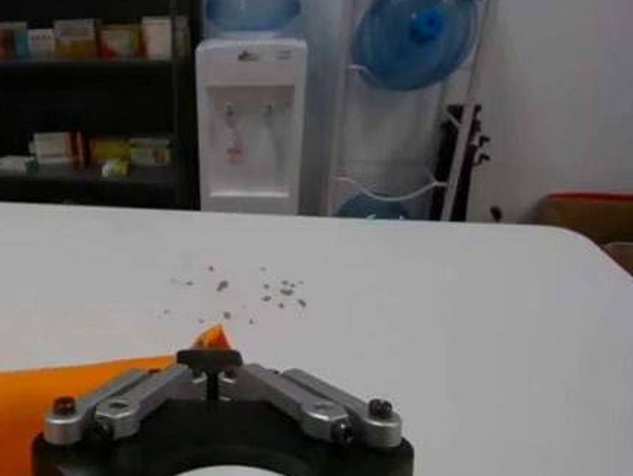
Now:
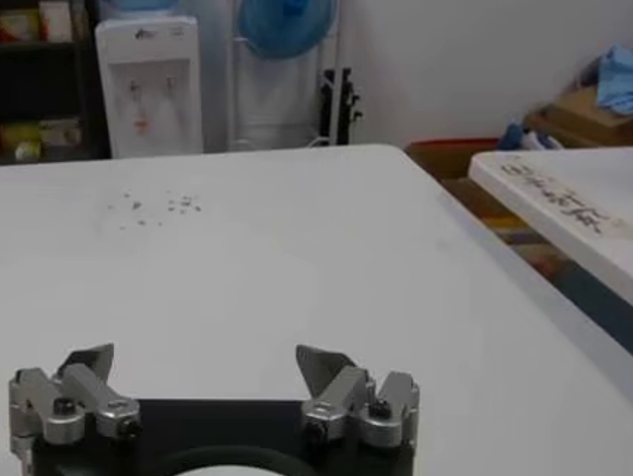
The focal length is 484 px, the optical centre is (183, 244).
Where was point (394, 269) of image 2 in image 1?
[621, 471]
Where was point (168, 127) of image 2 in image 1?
[263, 158]
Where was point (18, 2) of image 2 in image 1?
[121, 17]
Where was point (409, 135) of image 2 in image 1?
[544, 186]
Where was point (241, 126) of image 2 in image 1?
[344, 161]
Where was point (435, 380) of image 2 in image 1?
out of view
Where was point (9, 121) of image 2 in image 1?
[100, 136]
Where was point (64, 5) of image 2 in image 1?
[167, 22]
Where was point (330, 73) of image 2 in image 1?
[456, 109]
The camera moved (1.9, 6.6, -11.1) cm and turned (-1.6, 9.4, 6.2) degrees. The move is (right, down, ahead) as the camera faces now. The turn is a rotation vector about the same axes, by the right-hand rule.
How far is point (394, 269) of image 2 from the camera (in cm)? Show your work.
Match in image 1: (621, 471)
Lens distortion: small
Corrected for the turn = (621, 471) rotated by (1.6, -9.4, -6.2) degrees = (508, 390)
Parallax in y = 390 − 269 = 121 px
Pixels from centre = 390 − 244 = 146 px
Depth = (focal length × move down − pixels from centre × move ahead) ÷ parallax = (484 × 6.6 − 146 × (-11.1)) ÷ 121 = (3194.4 − (-1620.6)) ÷ 121 = 4815 ÷ 121 = 39.8 cm
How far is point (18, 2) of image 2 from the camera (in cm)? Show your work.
Match in image 1: (121, 17)
Lens distortion: small
Corrected for the turn = (121, 17) rotated by (1.6, -9.4, -6.2) degrees = (10, 4)
Parallax in x = 10 − 18 = -8 px, too small to triangulate
Estimated depth ≈ 166.6 cm
